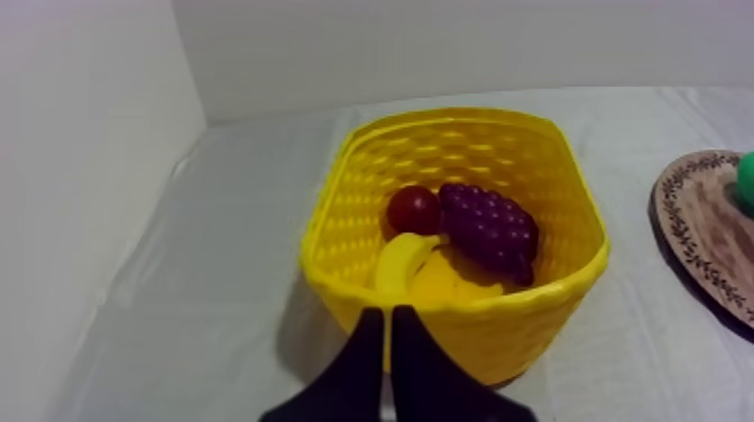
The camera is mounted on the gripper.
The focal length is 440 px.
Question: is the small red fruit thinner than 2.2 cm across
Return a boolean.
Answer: false

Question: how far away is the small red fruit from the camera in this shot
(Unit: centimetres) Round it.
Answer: 39 cm

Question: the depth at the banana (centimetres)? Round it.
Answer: 34 cm

